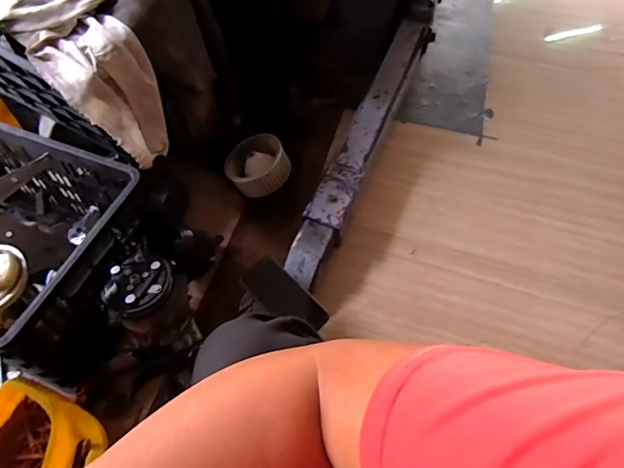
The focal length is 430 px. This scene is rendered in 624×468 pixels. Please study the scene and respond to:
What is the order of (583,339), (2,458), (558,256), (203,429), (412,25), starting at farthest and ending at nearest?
(412,25) > (558,256) > (583,339) > (2,458) > (203,429)

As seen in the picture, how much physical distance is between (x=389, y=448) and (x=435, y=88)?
4.254 ft

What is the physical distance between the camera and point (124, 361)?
33.25 inches

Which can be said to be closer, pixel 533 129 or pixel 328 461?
pixel 328 461

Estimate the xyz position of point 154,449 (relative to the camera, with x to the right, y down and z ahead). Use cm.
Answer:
(-9.1, 12.2, 25.6)

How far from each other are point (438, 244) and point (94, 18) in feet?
2.791

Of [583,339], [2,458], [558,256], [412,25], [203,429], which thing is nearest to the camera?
[203,429]

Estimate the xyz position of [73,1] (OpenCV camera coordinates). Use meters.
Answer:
(-0.414, -0.404, 0.679)

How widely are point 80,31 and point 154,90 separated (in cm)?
16.5

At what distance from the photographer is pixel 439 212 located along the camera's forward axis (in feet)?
3.532

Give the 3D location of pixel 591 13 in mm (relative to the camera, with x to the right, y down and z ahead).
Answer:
(1099, -875, 1632)

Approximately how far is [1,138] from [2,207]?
0.706 feet

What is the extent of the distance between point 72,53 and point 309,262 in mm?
578

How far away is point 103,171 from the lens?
0.773 metres

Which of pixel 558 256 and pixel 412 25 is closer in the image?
pixel 558 256

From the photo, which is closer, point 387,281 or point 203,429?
point 203,429

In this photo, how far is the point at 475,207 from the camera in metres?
1.083

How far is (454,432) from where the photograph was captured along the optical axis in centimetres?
20.4

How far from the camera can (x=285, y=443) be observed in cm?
26.1

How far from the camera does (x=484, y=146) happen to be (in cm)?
120.5

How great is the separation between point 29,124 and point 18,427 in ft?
2.402

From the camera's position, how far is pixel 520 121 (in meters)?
1.277

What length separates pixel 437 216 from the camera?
1.069 metres
